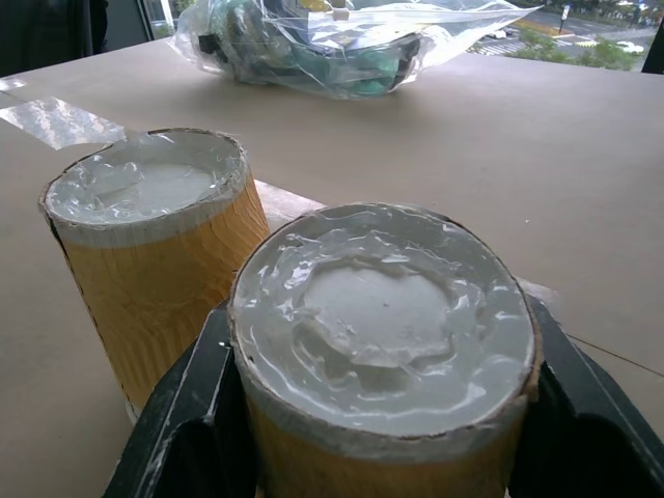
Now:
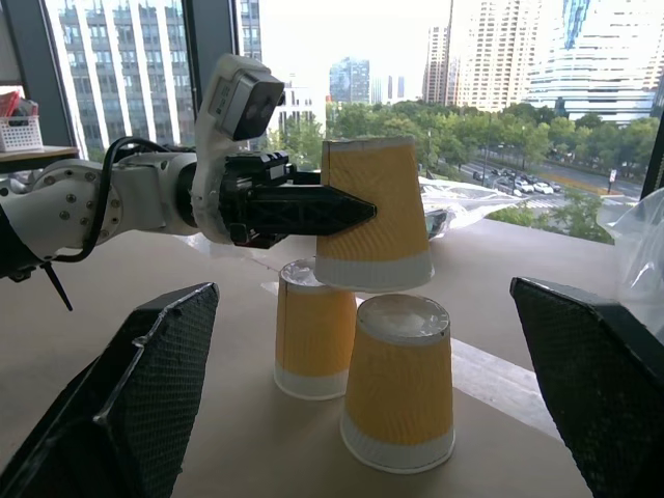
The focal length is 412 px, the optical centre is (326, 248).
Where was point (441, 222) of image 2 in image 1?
[412, 56]
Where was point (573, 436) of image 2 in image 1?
on the gripper
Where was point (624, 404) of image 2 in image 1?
on the gripper
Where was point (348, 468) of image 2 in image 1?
out of view
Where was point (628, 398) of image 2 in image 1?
on the gripper
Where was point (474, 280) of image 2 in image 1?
[472, 146]
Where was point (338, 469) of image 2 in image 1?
out of view
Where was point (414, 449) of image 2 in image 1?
out of view
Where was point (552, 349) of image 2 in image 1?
on the gripper
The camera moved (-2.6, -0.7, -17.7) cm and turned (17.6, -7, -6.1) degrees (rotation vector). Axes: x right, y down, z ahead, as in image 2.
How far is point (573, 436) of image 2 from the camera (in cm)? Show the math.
Same point in image 1: it moves with the camera, so can't triangulate
Estimated depth ~ 7.6 cm
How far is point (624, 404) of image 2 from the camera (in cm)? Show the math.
Same point in image 1: it moves with the camera, so can't triangulate
Estimated depth ~ 6.4 cm
